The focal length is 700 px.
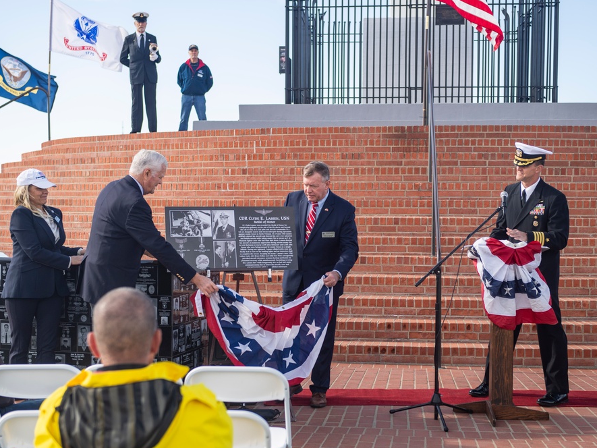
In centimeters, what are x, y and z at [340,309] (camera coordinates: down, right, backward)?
(101, 50, -821)

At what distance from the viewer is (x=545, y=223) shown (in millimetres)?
5840

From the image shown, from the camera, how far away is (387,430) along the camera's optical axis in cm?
528

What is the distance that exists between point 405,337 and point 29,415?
17.9 ft

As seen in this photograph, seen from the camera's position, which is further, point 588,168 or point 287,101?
point 287,101

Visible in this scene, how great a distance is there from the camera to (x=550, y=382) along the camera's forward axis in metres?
5.96

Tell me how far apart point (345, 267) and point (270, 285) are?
9.97ft

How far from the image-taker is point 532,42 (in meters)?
14.7

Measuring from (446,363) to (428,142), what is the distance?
4.51m

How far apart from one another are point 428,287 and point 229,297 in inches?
136

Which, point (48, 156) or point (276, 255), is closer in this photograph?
point (276, 255)

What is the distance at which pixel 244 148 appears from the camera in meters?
11.7

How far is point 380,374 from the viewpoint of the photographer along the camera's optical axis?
7.10 metres

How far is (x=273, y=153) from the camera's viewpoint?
11.4 metres

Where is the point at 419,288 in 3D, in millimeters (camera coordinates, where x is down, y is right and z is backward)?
(791, 1482, -8555)

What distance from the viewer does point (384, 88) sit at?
48.2 ft

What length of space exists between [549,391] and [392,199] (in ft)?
15.4

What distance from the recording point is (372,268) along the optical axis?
29.4 ft

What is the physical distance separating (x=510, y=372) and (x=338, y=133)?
654 centimetres

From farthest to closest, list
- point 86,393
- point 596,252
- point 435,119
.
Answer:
point 435,119
point 596,252
point 86,393

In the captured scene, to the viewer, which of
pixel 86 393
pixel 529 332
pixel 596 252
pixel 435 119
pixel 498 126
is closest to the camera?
pixel 86 393

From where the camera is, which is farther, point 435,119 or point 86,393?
point 435,119

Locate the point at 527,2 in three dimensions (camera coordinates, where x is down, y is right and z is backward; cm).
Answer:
(-465, 480, -1467)
